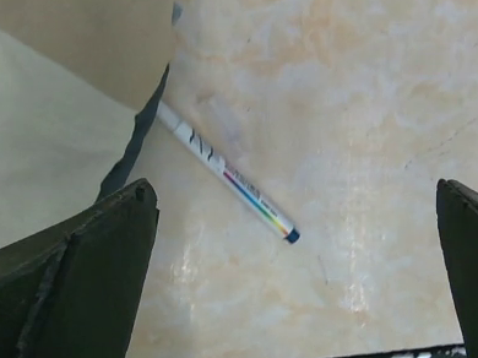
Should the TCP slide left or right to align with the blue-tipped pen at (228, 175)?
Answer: left
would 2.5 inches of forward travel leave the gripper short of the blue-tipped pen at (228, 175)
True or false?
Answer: true
